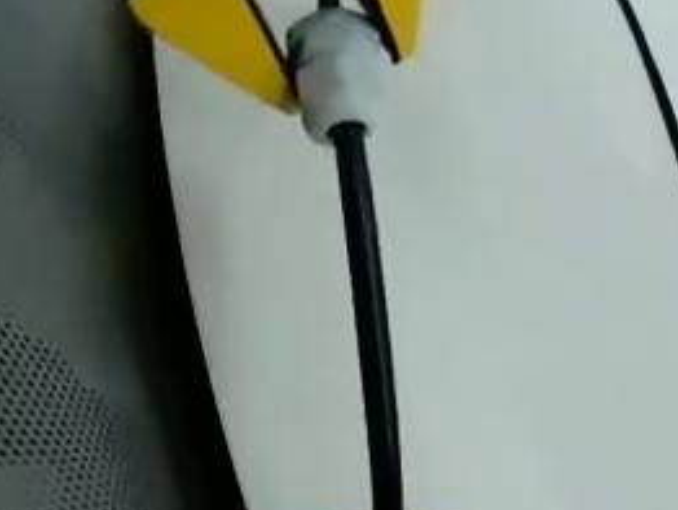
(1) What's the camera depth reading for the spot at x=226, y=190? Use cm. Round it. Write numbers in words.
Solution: twenty-two centimetres
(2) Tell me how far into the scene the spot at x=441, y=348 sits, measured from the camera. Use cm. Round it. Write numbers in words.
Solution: twenty centimetres
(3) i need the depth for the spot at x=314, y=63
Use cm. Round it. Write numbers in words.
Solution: eleven centimetres
